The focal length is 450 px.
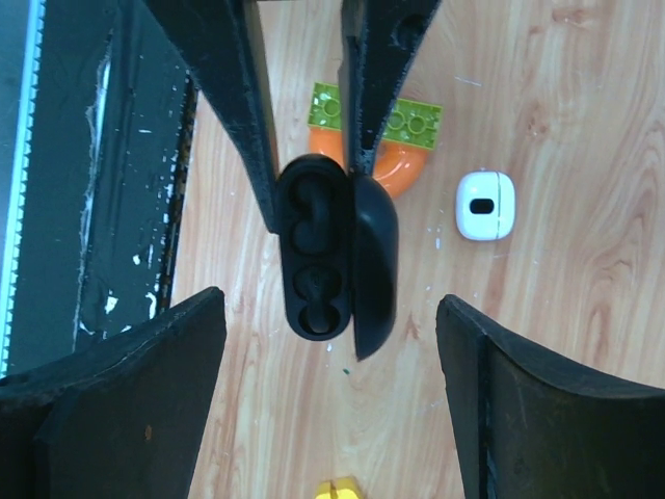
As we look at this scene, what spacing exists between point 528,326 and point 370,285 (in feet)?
0.953

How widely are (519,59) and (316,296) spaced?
304 mm

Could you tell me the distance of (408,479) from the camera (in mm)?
388

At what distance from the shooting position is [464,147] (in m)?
0.359

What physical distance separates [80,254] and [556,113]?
0.406 m

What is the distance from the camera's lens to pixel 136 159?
0.366 meters

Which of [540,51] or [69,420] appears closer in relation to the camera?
[69,420]

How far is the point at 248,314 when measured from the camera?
37.7 centimetres

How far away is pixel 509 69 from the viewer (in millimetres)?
352

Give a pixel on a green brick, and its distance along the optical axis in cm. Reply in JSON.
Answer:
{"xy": [416, 123], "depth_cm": 32.9}

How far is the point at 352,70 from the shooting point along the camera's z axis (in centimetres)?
11.5

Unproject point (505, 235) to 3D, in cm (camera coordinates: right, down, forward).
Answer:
(13.7, -1.1, 34.6)

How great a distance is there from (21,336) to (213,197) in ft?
0.659

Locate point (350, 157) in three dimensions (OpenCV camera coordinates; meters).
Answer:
(0.006, -0.028, 0.136)

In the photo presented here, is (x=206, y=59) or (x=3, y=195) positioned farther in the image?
(x=3, y=195)

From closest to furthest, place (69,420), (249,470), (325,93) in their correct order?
(69,420)
(325,93)
(249,470)

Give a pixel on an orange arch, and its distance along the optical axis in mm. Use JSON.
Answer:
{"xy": [399, 173], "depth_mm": 348}

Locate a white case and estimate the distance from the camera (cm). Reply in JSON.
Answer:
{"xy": [484, 206], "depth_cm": 33.9}

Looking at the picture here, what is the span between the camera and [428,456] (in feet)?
1.266

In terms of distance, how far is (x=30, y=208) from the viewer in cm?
36.9
